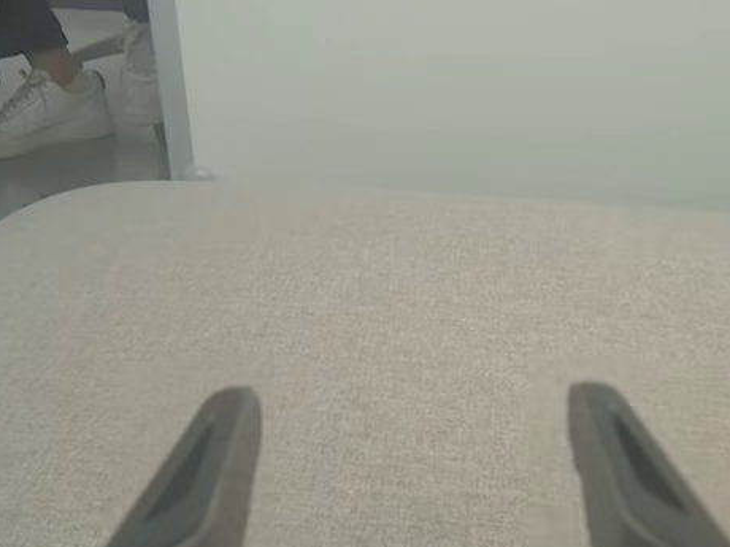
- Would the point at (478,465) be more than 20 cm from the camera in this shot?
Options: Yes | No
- Yes
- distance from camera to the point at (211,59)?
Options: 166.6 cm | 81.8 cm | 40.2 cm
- 81.8 cm
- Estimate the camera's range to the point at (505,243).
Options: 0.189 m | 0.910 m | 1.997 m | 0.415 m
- 0.415 m
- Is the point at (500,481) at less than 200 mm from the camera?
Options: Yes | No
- No
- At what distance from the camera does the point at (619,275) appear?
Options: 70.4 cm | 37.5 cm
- 37.5 cm
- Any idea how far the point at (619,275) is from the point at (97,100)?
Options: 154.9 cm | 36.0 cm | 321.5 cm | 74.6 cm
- 154.9 cm
